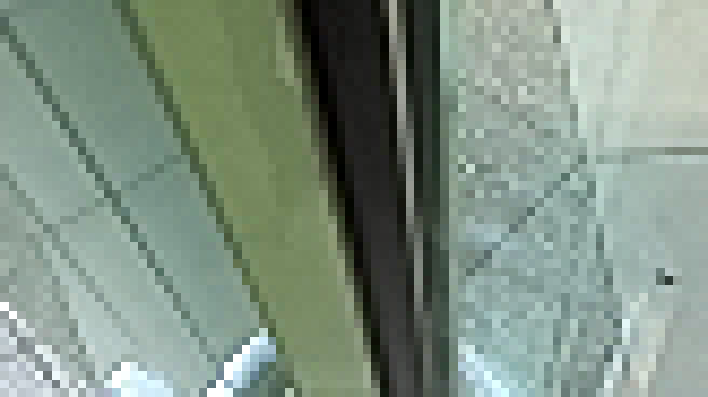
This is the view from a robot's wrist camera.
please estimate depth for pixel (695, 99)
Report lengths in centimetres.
About 135.6 centimetres.
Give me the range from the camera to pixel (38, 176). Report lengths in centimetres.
Somewhere near 29.6 centimetres.
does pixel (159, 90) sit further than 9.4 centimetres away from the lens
yes
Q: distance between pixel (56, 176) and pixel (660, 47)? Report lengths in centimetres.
It comes to 132.0 centimetres.
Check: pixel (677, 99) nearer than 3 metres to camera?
yes
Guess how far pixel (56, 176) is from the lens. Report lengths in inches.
Pixel (56, 176) sits about 11.3 inches away.
